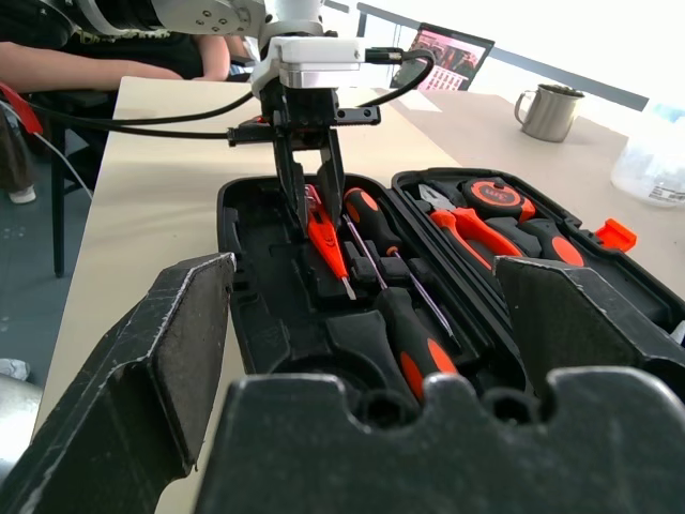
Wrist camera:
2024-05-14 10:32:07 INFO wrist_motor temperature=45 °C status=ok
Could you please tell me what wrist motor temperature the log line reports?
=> The log line reports a wrist motor temperature of 45 °C.
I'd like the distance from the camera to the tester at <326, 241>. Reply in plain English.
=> The depth is 293 mm.
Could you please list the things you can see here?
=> I can see robot grippers, an open black toolbox, screwdrivers, pliers, a tape measure, a metal mug, a desk calendar, a translucent container, cables and part of a seated person.
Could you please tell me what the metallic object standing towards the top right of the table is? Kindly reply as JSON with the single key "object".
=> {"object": "metal mug"}
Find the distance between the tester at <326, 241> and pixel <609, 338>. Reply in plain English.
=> I'd say 236 mm.
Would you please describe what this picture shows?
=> A robot gripper is holding a red screwdriver-like tool over an open black toolbox on a table, with another gripper's dark jaws in the foreground.
